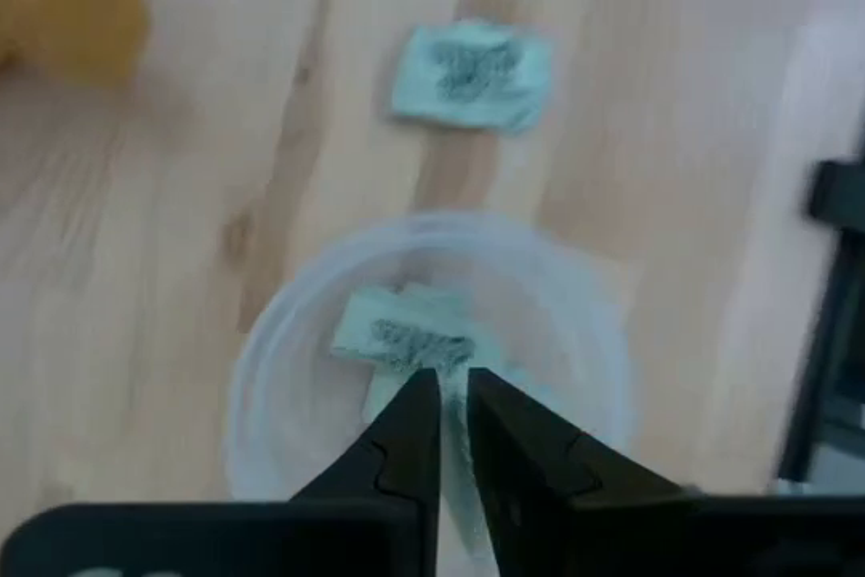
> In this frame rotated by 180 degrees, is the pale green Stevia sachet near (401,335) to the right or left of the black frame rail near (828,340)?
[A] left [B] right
B
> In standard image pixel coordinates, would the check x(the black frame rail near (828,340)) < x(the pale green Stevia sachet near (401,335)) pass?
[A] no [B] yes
A
